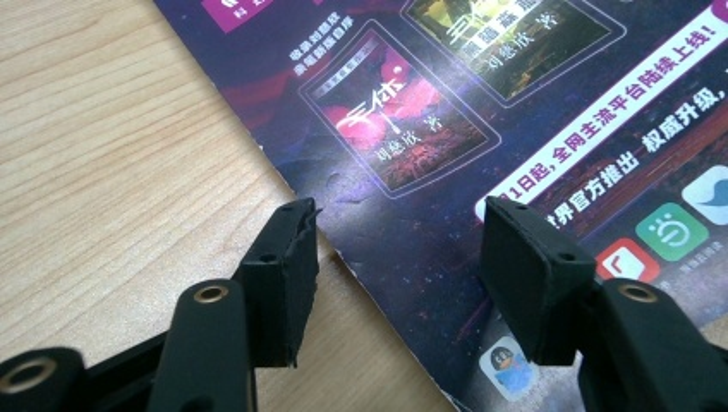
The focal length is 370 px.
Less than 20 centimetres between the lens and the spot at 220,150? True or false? true
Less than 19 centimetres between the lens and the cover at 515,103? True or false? true
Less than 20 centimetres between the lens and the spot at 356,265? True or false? true
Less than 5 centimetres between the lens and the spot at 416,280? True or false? false
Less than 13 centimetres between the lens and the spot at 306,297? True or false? true
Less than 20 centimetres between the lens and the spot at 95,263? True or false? true
